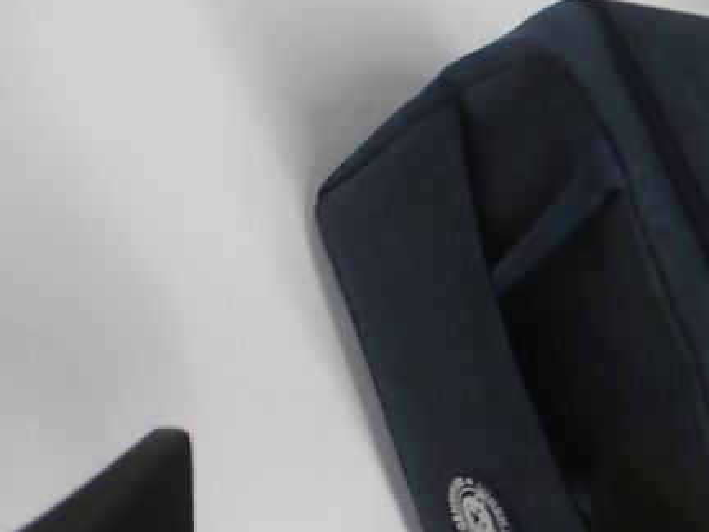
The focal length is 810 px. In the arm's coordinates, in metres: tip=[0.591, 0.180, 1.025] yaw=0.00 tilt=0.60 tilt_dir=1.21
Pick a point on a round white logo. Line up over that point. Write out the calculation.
Round white logo: pixel (480, 518)
Going straight down, the gripper lands at: (251, 426)
Gap right in the picture: about 0.086 m
Gap up in the picture: about -0.033 m
Picture right, in the arm's axes = (cos(yaw), sin(yaw)) = (cos(0.00), sin(0.00)) = (1.000, 0.000)
Picture up, in the arm's axes = (-sin(yaw), cos(yaw)) = (0.000, 1.000)
Move = gap right * picture right + gap up * picture up = 0.086 * (1.000, 0.000) + (-0.033) * (0.000, 1.000) = (0.086, -0.033) m
New position = tip + move = (0.591, 0.180) + (0.086, -0.033) = (0.677, 0.147) m
Distance to move = sqrt(0.086^2 + (-0.033)^2) = 0.092 m
Lined up to begin with (within 0.02 m)? 0.092 >= 0.02, so no
